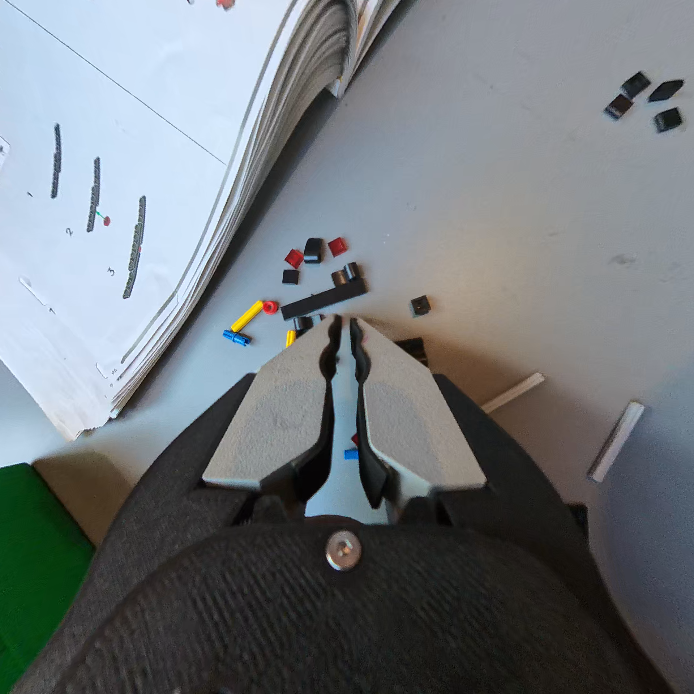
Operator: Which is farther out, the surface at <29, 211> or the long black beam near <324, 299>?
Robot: The surface at <29, 211>.
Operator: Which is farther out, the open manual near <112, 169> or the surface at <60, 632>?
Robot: The open manual near <112, 169>.
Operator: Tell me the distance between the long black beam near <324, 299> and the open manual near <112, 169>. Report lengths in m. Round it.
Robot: 0.14 m.
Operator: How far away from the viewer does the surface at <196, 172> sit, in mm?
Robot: 141 mm.
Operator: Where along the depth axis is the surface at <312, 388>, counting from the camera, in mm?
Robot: 90 mm.
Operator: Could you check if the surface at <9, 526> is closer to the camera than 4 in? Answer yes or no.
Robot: No.
